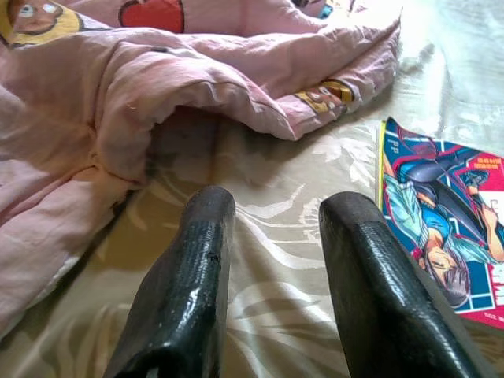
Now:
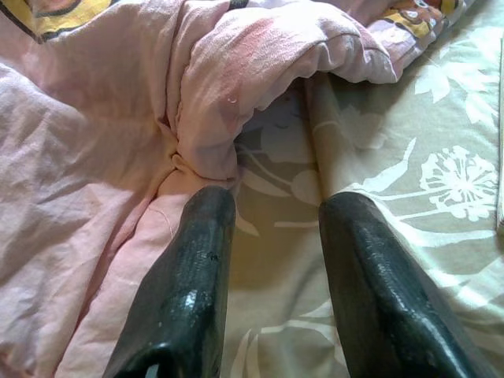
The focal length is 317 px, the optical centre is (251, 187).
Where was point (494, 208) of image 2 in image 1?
hidden
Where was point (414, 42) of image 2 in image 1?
[314, 114]
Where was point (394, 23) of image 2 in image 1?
[300, 98]
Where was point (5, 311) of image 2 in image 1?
out of view
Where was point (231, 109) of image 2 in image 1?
[132, 115]
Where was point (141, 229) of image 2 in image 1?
[43, 201]
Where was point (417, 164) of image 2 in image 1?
[301, 203]
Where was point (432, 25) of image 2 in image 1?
[331, 107]
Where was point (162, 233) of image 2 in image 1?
[58, 206]
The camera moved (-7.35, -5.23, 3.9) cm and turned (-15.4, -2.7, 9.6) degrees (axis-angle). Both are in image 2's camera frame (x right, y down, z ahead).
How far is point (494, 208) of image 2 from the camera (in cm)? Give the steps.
Match in image 1: hidden, so can't triangulate
Depth ≈ 22.3 cm
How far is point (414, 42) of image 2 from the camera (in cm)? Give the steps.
Match in image 1: (314, 114)
Lens distortion: small
With the camera's turn undone = (314, 114) rotated by (15.4, 2.7, -9.6) degrees = (315, 2)
Parallax in x = 315 - 414 = -99 px
Pixels from centre = 315 - 251 = 64 px
Depth = (focal length · move right - pixels from centre · move ahead) / parallax = (317 · (-7.35) - 64 · 3.9) / (-99) = (-2329.95 - 249.6) / (-99) = -2579.55 / (-99) = 26.1 cm
